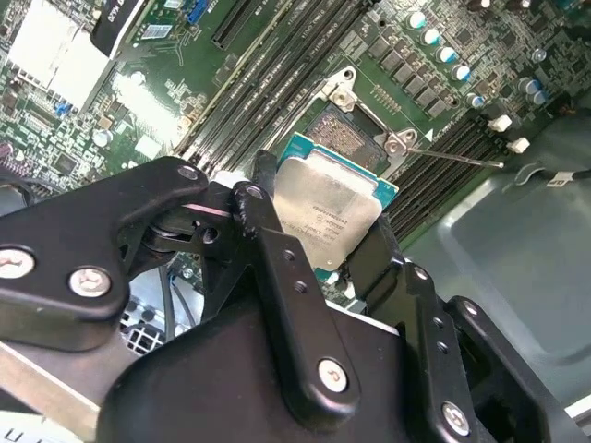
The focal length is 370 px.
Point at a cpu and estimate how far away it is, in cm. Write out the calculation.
Pixel: (328, 209)
Endpoints: (275, 182), (366, 233)
Size in the image = √((366 − 275)² + (233 − 182)²) = 104 px
Actual size ≈ 4.1 cm
Distance from the camera = focal length × actual size / size in the image = 370 × 4.1 / 104 = 14.6 cm
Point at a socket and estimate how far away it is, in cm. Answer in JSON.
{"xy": [347, 120], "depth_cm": 22.7}
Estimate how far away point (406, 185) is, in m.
0.251
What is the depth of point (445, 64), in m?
0.216
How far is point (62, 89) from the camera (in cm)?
21.2
